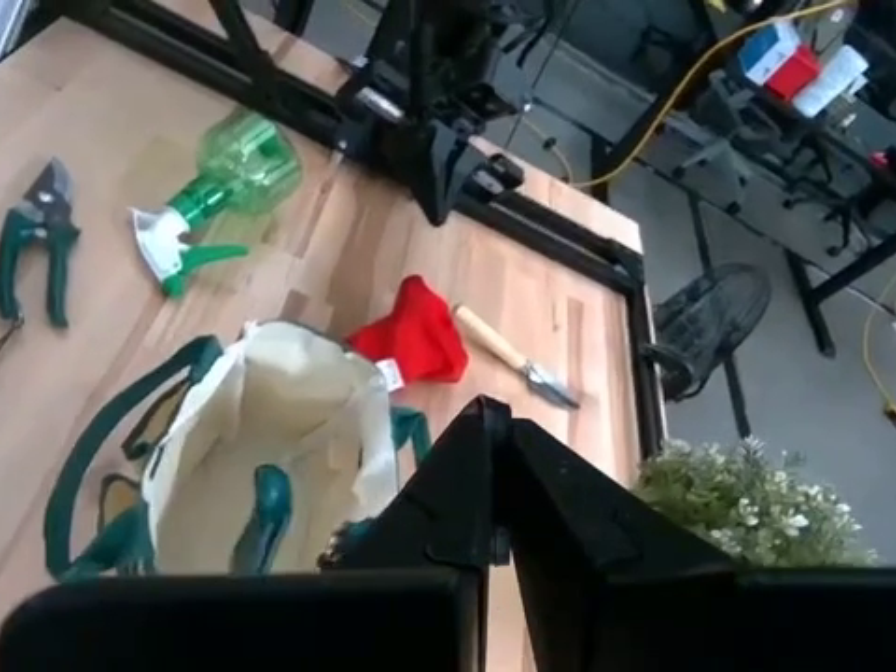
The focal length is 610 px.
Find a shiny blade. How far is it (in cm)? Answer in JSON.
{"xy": [544, 383], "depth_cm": 65.4}
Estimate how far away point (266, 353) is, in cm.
37.5
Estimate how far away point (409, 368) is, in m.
0.526
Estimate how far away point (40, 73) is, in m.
0.570
